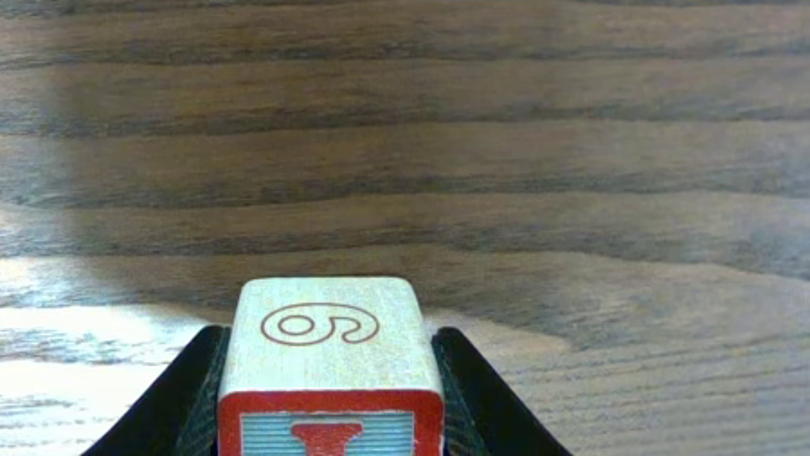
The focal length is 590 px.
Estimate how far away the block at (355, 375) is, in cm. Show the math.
Actual span ≈ 2.9 cm
Edges: (224, 375), (438, 375)
Span in the image = 438 - 224 = 214 px
Distance from the camera = focal length × actual span / span in the image = 590 × 2.9 / 214 = 8.0 cm
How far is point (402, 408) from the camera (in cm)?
7.5
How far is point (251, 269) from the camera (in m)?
0.103
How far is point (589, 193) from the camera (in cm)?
10.3
